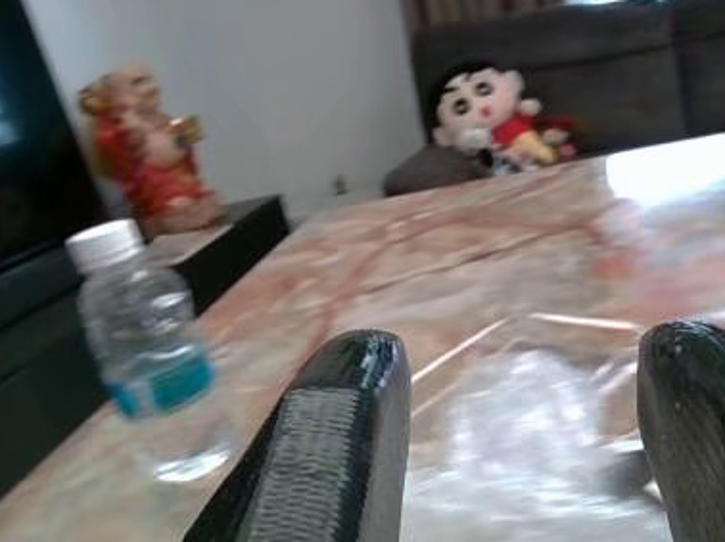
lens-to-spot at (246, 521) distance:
61 mm
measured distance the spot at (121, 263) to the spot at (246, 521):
345 mm
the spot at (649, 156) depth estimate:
853 mm
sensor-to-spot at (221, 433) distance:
420 mm
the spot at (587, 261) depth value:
570 mm
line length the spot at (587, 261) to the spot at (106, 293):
342 mm
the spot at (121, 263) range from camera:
390 mm
